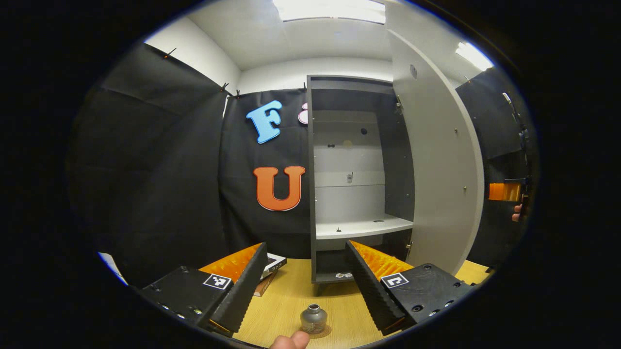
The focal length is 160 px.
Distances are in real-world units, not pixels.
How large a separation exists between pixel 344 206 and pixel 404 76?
659mm

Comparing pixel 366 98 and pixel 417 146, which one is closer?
pixel 417 146

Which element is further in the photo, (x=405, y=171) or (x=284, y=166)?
(x=284, y=166)

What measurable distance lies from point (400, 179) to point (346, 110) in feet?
1.524

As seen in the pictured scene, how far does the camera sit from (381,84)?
1.519ft

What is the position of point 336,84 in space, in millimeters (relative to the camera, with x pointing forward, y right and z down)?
(475, 103, -386)

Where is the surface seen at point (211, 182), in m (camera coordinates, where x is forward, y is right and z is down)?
(0.785, -0.575, 0.043)

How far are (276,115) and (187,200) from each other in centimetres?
81.1

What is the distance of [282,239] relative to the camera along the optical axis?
819 millimetres

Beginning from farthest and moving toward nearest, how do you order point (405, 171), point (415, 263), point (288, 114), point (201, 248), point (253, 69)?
point (253, 69)
point (288, 114)
point (201, 248)
point (405, 171)
point (415, 263)

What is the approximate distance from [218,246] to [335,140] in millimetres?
949

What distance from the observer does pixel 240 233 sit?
861 mm

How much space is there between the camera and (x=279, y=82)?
1.395 metres

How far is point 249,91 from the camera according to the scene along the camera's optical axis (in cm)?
142.5

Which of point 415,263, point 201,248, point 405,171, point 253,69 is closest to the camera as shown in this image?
point 415,263

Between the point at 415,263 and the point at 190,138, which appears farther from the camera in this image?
the point at 190,138

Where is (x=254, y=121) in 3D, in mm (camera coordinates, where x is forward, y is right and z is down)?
(947, -366, -424)

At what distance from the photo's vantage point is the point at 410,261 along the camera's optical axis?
36.5 centimetres

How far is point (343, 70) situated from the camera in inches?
52.29

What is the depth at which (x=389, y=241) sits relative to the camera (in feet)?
1.854

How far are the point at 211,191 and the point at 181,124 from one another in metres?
0.482

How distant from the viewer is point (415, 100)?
350 millimetres

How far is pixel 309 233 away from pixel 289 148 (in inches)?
22.49
